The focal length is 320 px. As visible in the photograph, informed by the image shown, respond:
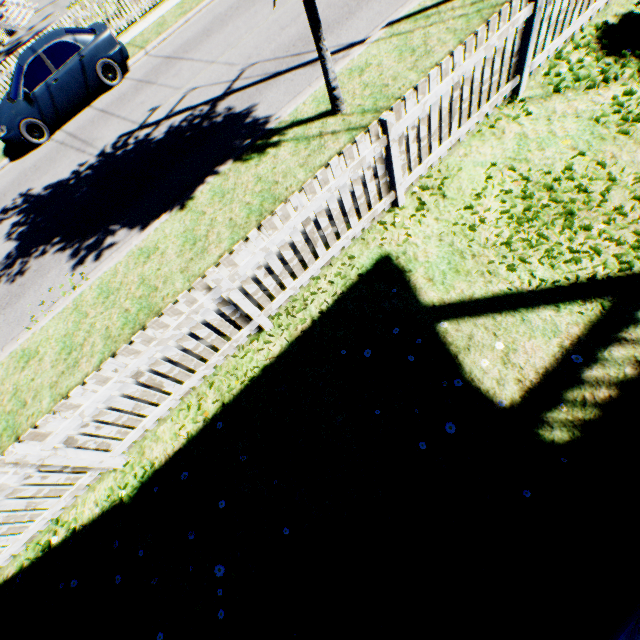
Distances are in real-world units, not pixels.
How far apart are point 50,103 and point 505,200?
1327cm

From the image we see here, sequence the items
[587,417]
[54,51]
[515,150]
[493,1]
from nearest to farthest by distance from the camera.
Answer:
[587,417] → [515,150] → [493,1] → [54,51]

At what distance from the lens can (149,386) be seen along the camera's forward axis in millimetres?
4383

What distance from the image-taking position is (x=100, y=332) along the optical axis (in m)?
5.20

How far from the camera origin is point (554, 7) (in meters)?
4.17

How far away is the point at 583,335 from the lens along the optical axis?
309 centimetres

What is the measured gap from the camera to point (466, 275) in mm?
3742

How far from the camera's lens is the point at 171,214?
239 inches

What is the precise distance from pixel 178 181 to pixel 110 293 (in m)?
2.80

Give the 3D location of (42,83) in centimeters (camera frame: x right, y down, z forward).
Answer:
(-835, -712, 963)

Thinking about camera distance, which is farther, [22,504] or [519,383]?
[22,504]

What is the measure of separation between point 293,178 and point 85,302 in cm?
427

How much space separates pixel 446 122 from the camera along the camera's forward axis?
4.17 m

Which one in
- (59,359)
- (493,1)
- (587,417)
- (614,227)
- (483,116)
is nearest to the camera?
(587,417)

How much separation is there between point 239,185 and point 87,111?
8.93m

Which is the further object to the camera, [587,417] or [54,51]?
[54,51]

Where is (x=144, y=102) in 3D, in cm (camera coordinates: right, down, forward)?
(-507, -628, 924)

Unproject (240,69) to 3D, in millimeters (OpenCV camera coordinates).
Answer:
(-2032, -6403, 8180)

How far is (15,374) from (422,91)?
24.4ft

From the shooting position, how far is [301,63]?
7.32 meters

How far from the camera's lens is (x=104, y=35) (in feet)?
32.4

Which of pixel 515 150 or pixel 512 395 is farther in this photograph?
pixel 515 150

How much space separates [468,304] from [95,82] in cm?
1341
